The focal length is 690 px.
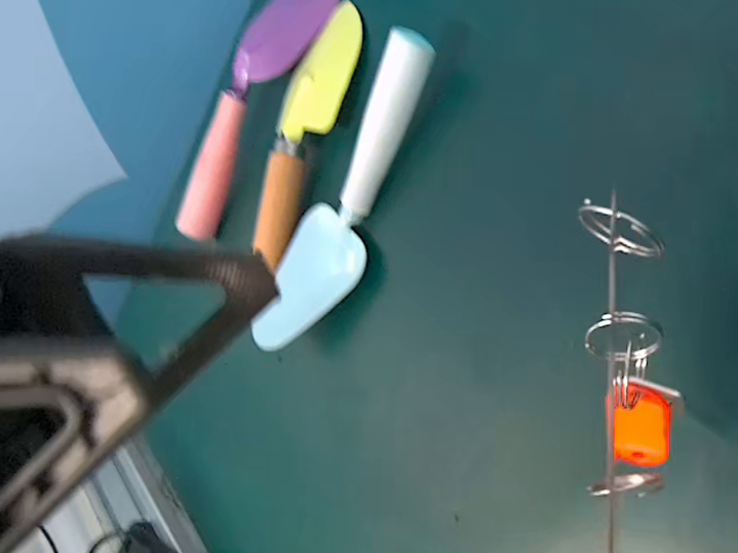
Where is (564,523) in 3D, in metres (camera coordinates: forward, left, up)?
(0.299, -0.087, -0.105)

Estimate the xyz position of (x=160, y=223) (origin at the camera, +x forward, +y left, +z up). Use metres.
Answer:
(0.695, 0.164, 0.039)

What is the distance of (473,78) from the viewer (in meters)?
0.418

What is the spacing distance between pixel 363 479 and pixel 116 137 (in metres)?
0.404

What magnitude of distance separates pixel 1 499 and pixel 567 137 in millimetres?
275

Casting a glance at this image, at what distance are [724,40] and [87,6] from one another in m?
0.509

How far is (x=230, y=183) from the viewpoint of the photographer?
59.5 cm

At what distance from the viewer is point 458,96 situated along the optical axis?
42.5 cm

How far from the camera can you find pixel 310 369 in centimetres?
47.5

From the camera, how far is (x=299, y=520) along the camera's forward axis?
45.0 centimetres

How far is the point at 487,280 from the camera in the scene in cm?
37.3

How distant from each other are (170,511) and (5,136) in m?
0.304

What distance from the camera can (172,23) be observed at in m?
0.669

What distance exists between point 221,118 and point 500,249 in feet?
0.926

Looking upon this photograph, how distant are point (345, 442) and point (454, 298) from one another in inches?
4.35

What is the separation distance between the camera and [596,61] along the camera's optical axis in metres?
0.348

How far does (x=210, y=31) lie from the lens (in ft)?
2.221

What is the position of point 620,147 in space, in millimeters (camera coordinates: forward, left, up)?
(324, -121, 60)
